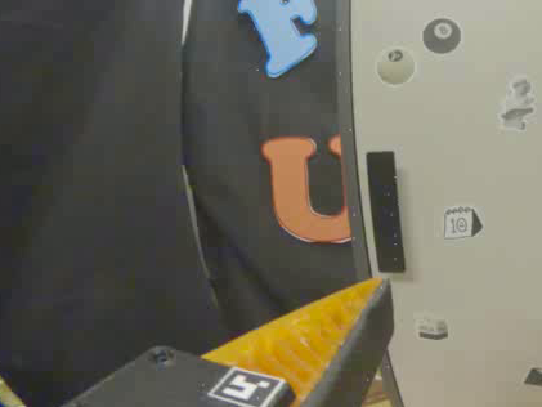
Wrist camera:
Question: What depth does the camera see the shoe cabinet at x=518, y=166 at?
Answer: 363 mm.

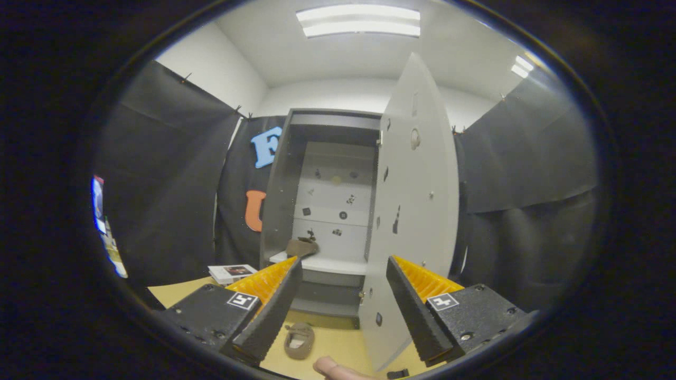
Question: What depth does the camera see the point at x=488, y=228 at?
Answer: 746 mm.

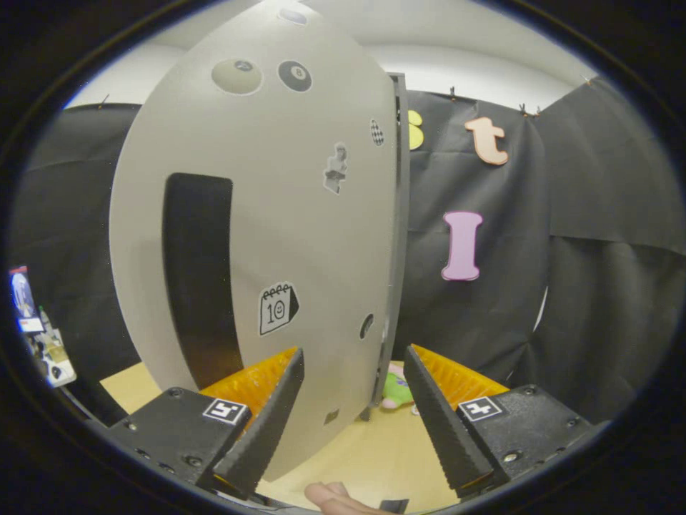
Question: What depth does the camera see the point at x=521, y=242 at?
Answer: 765 mm.

